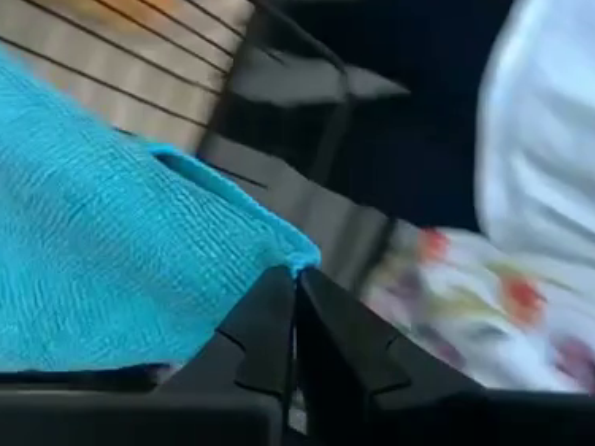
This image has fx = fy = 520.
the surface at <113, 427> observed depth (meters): 0.034
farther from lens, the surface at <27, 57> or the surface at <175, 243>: surface at <27, 57>
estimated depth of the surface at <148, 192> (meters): 0.115
